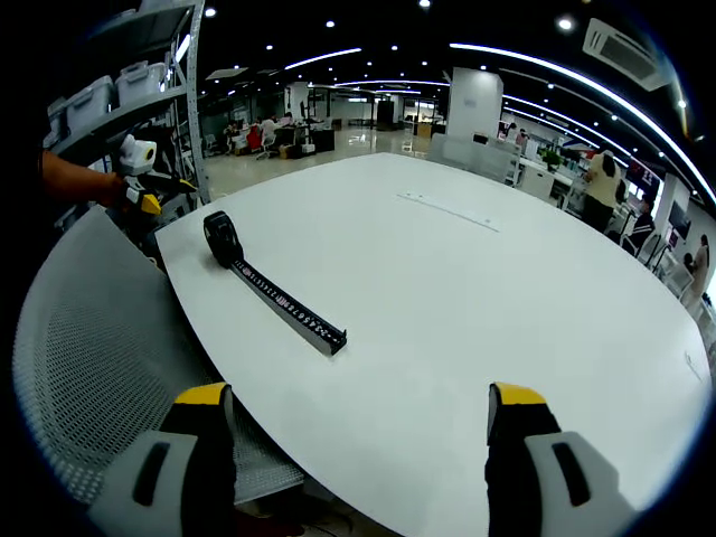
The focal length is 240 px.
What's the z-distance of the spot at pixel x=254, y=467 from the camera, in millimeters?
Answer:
136 mm
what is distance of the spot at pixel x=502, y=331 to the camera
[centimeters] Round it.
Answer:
28 cm
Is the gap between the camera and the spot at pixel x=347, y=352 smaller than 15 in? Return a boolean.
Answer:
true
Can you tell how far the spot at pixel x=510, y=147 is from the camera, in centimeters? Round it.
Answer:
234 cm
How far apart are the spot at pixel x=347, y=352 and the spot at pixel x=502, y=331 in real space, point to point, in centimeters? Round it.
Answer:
21 cm
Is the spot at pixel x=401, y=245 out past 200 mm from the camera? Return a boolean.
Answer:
true
